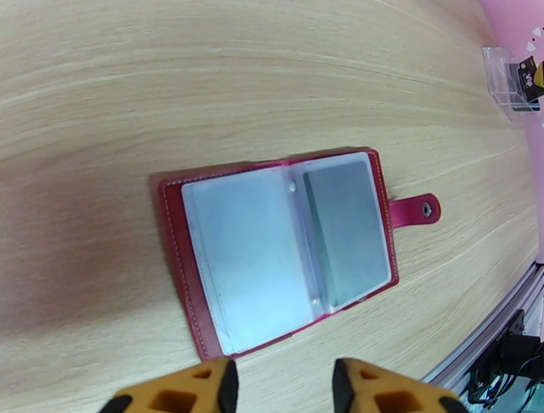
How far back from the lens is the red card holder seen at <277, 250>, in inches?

7.0

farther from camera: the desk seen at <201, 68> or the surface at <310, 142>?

surface at <310, 142>

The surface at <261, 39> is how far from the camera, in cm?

19.5

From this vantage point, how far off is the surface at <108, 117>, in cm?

14.9

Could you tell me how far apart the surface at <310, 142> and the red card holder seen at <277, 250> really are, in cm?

7.5

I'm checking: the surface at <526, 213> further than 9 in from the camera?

yes

